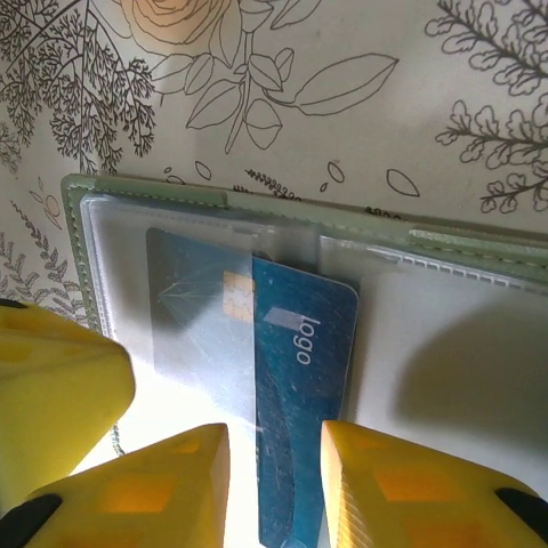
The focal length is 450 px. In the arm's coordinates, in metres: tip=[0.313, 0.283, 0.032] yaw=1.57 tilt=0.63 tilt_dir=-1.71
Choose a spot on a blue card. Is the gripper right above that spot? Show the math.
Blue card: pixel (301, 343)
Spot straight below the gripper: (302, 416)
Gap right in the image ≈ 0.000 m
Gap up in the image ≈ 0.019 m
Image right, in the arm's axes = (cos(yaw), sin(yaw)) = (cos(1.57), sin(1.57)) = (0.001, 1.000)
Image up, in the arm's axes = (-sin(yaw), cos(yaw)) = (-1.000, 0.001)
Move = gap right * image right + gap up * image up = 0.000 * (0.001, 1.000) + 0.019 * (-1.000, 0.001) = (-0.019, 0.000) m
Target = tip + move = (0.313, 0.283) + (-0.019, 0.000) = (0.294, 0.283) m
Distance to move = sqrt((-0.019)^2 + 0.000^2) = 0.019 m
Lined up (within 0.02 m)? 0.019 < 0.02, so yes
